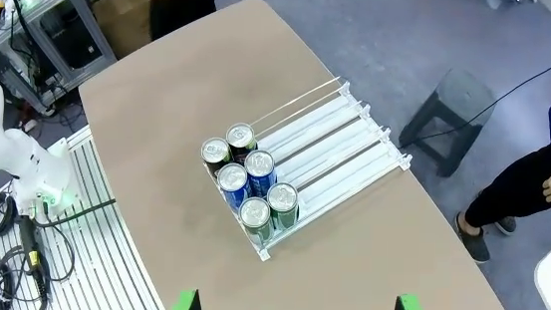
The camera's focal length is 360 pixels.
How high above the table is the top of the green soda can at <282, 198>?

142 millimetres

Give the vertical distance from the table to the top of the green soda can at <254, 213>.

141 millimetres

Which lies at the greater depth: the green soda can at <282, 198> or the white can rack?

The white can rack

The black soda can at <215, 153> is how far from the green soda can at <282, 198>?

156 millimetres

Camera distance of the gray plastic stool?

1375 millimetres

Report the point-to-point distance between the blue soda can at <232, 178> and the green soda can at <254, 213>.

73 millimetres

